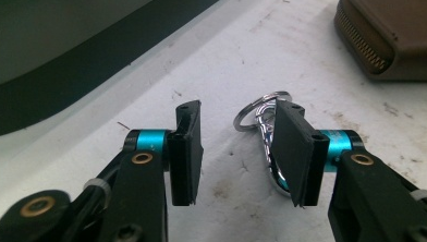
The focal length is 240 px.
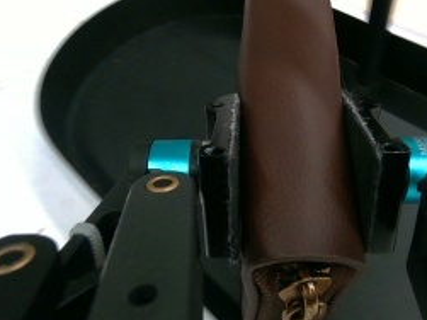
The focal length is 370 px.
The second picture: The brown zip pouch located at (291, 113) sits 97 millimeters from the camera.
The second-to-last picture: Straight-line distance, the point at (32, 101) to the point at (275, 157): 119 millimeters.
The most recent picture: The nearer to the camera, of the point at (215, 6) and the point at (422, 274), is the point at (422, 274).
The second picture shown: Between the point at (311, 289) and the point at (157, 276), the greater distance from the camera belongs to the point at (311, 289).
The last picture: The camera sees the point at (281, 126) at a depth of 96 millimeters.
